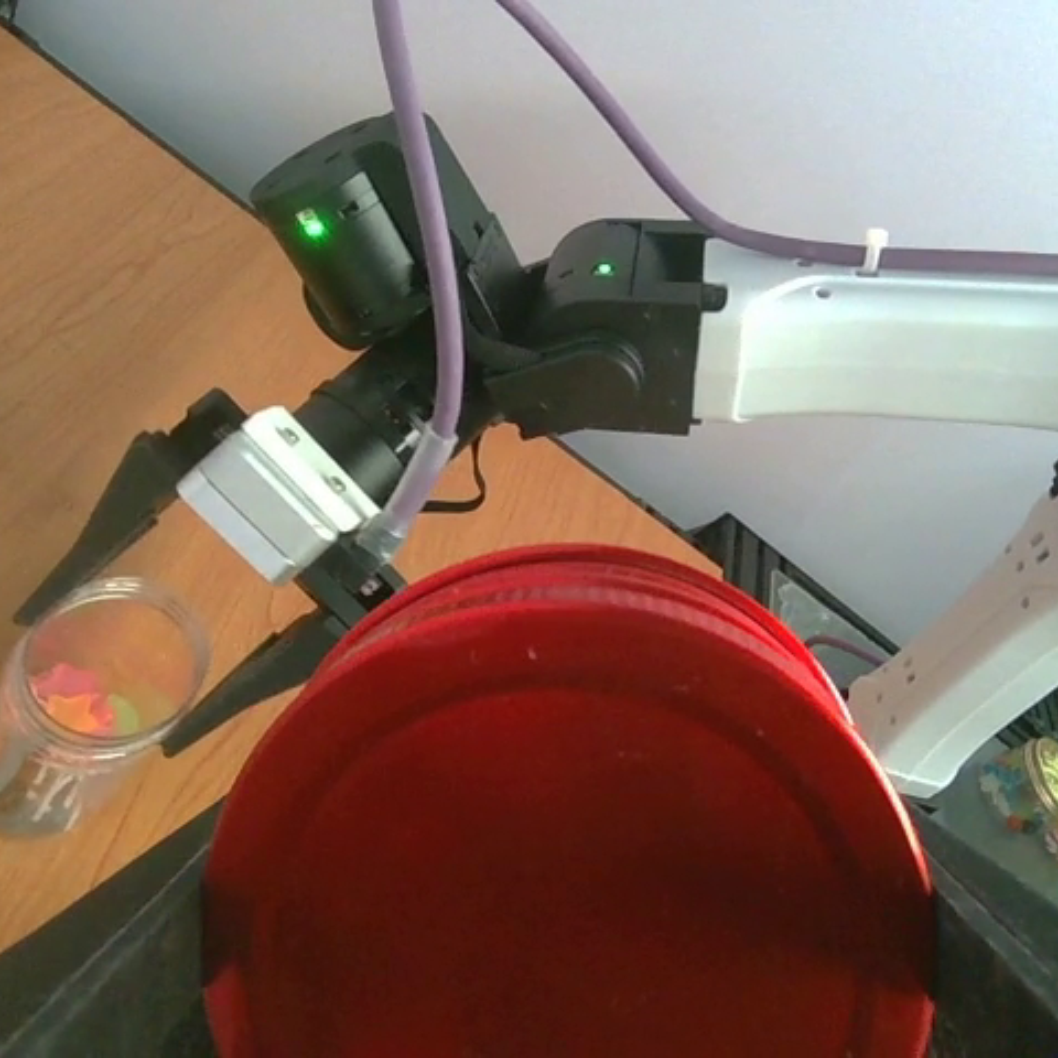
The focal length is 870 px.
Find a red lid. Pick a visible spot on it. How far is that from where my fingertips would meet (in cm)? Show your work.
Where the fingertips would meet: pixel (564, 844), depth ≈ 9.5 cm
Red lid: pixel (569, 814), depth ≈ 6.9 cm
Ahead = object depth − fingertip depth = 6.9 − 9.5 = -2.6 cm
Right of the fingertips ≈ 0.0 cm
Down from the fingertips ≈ -1.2 cm
Straight-line distance = √(ahead² + right² + down²) = √((-2.6)² + 0.0² + (-1.2)²) = 2.9 cm
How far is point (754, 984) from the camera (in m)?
0.070
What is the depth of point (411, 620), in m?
0.073
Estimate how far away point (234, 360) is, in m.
0.561
